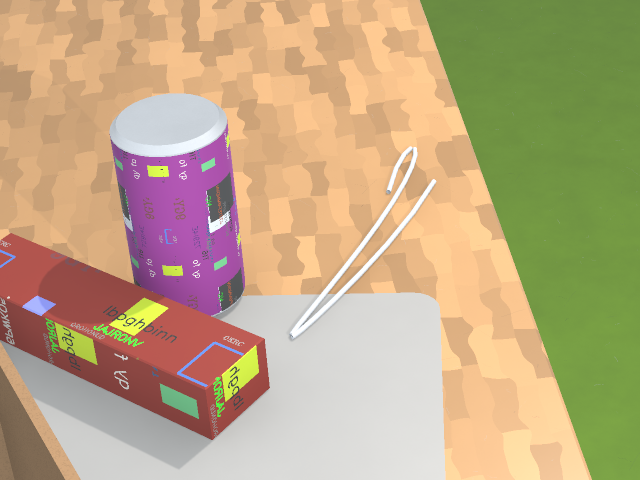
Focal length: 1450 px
1. Find the distance between the can at [180, 200] and the camera. Give it in metres. No need to be exact. Digits only.
0.80
2. I'd like the distance from the camera to the box at [128, 338]. Give it in metres. No need to be exact. Digits only.
0.79
3. Could you work out the distance between the can at [180, 200] and the box at [128, 338] in metres? No need to be exact. Digits only.
0.08
4. What's the range from the camera to pixel [215, 326] in metres? No need to be exact. Digits only.
0.79
5. Does pixel [436, 382] sit beyond the 1m mark from the camera?
No.
6. Estimate how far from the lens pixel [273, 406] is. Give it in metres. No need to be exact. Digits only.
0.79
7. How long would a straight line from pixel [273, 406] to pixel [565, 321] be in metres? No need to be exact. Digits only.
1.06
